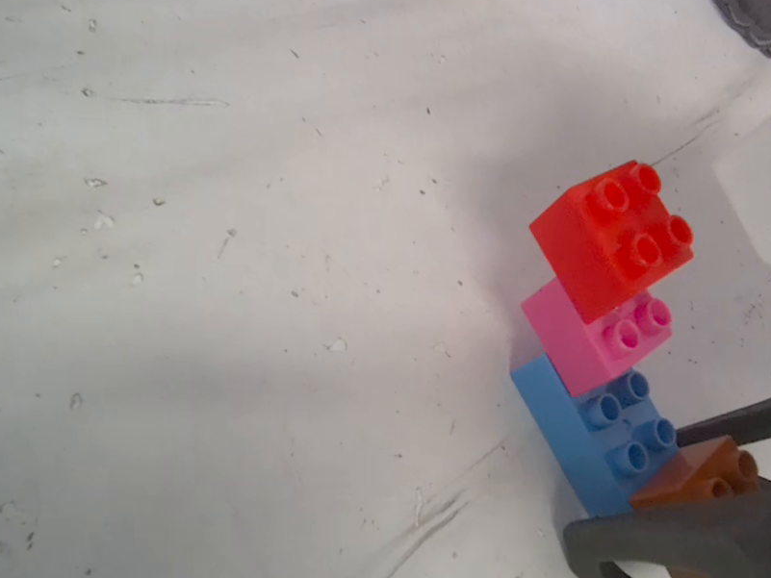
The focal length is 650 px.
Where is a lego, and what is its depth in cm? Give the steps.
Pixel: (610, 237)
Edge pixels: (554, 272), (663, 205)
Size in pixels = √((663 − 554)² + (272 − 205)²) = 128 px
Real size ≈ 3.5 cm
Distance = focal length × real size / size in pixels = 650 × 3.5 / 128 = 17.8 cm
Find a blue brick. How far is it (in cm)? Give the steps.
Pixel: (610, 437)
Edge pixels: (552, 450), (648, 397)
Size in pixels = √((648 − 552)² + (450 − 397)²) = 110 px
Real size ≈ 3.5 cm
Distance = focal length × real size / size in pixels = 650 × 3.5 / 110 = 20.7 cm
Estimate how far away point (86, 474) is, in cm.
14.8
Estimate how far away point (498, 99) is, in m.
0.26
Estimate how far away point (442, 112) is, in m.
0.24
